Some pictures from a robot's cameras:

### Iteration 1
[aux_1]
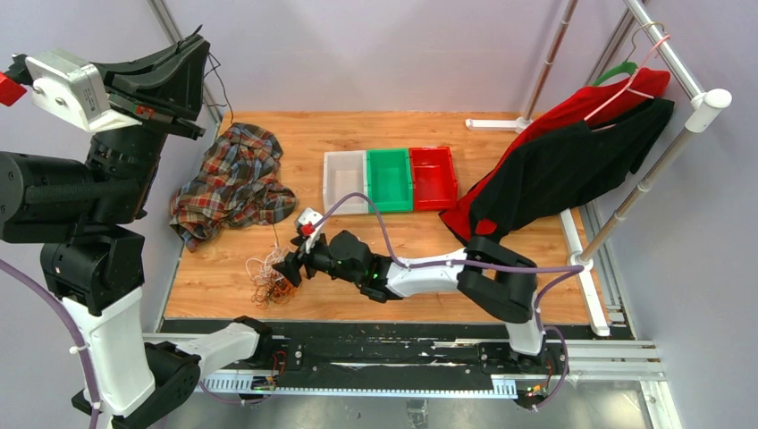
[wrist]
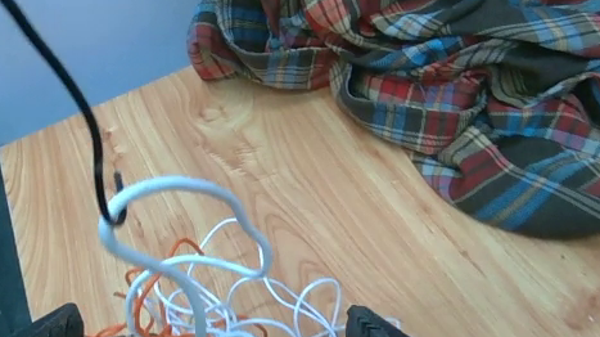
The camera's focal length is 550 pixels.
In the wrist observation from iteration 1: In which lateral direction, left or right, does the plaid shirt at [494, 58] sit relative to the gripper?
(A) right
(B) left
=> A

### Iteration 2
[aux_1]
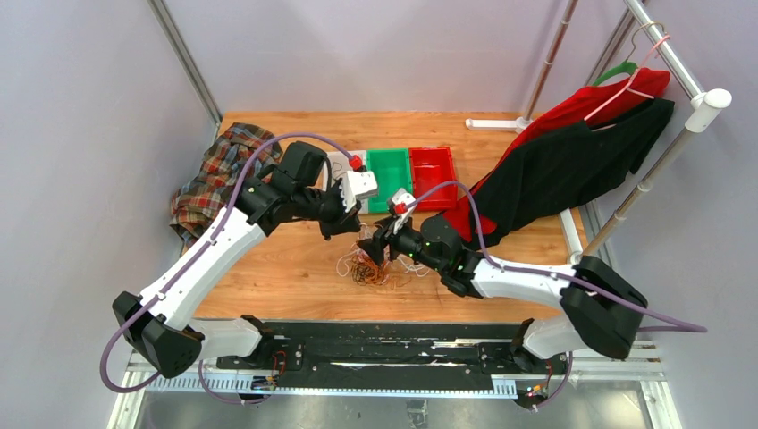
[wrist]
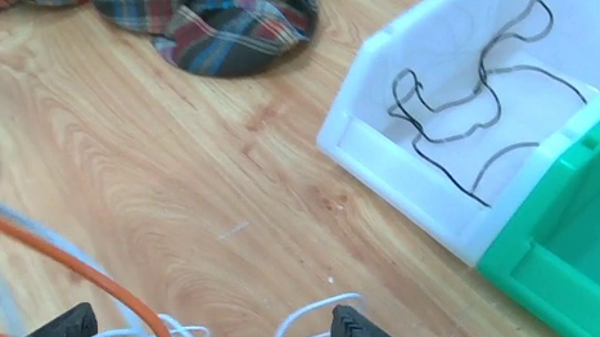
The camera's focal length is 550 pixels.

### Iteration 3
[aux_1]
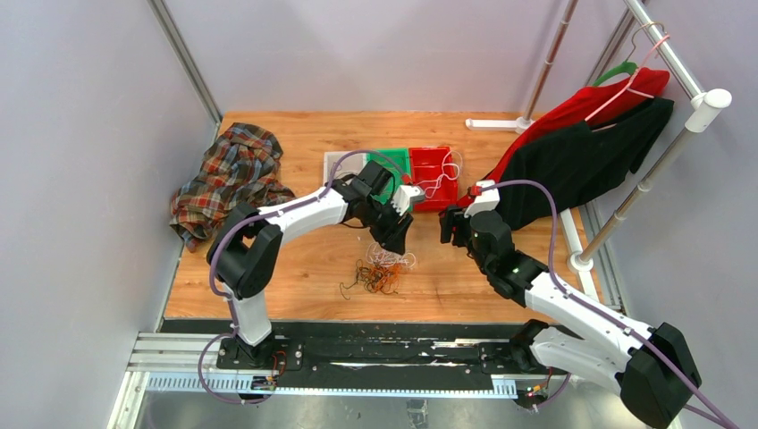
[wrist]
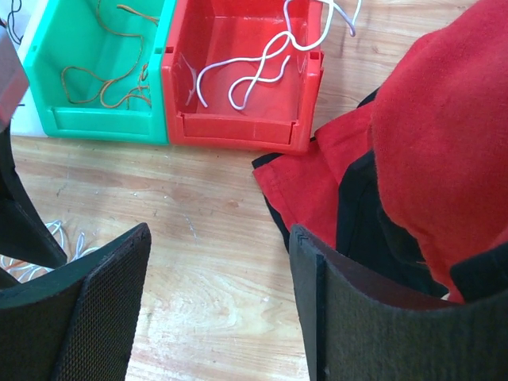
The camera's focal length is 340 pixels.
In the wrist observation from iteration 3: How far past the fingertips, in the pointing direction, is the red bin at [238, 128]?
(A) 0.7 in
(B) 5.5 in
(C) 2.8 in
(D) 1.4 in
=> B
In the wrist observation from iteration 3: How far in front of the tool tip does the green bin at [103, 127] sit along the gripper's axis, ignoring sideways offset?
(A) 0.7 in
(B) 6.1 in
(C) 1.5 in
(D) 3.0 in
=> B
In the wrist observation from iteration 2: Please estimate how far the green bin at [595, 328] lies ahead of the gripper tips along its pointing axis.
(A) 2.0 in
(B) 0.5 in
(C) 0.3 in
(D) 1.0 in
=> A
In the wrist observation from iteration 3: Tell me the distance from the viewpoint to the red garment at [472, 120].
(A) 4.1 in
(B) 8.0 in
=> A
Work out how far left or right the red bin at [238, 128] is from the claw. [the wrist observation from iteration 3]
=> right: 0.4 in
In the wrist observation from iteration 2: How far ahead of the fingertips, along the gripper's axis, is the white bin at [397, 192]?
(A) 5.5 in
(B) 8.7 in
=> A
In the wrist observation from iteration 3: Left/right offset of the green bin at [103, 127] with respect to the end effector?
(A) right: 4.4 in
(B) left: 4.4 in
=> B
